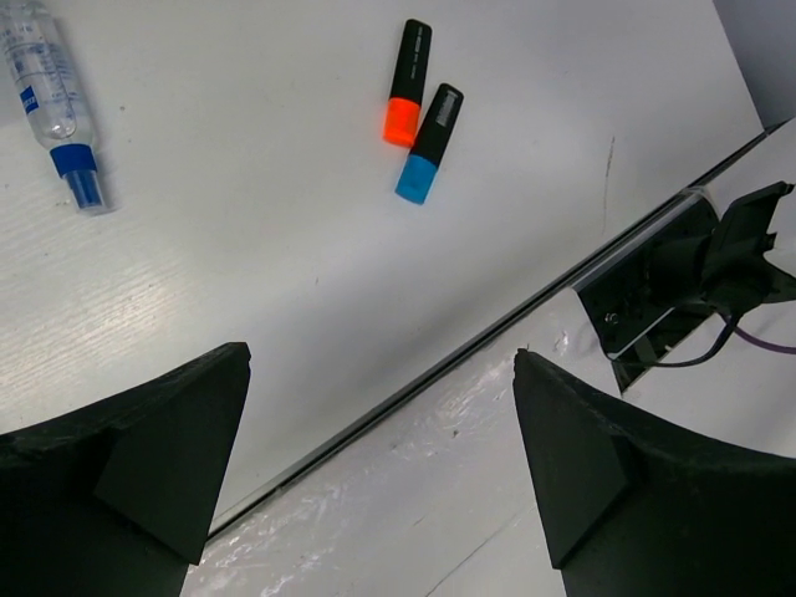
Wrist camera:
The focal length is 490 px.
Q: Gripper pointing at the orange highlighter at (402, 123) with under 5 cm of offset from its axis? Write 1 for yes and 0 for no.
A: 0
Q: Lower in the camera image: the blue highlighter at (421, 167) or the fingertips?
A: The fingertips are lower in the camera image.
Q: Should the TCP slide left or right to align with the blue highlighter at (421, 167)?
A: Pretty sure it's right.
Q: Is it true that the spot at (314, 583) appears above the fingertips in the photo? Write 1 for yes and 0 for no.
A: 0.
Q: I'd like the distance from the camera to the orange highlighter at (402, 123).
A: 38.7 cm or so.
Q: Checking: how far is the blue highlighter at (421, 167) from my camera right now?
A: Looks like 39.1 cm.
